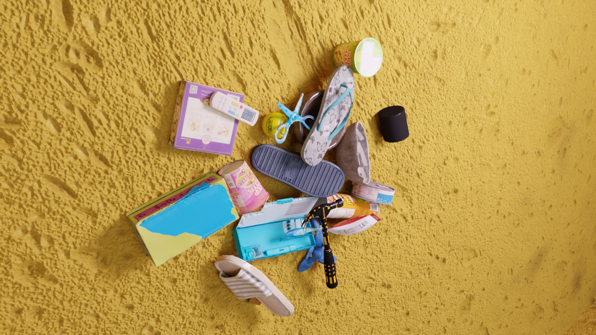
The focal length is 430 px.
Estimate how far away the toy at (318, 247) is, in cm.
124.3
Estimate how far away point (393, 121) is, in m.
1.26
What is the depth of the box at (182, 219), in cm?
97.1
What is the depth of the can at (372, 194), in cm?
126.7
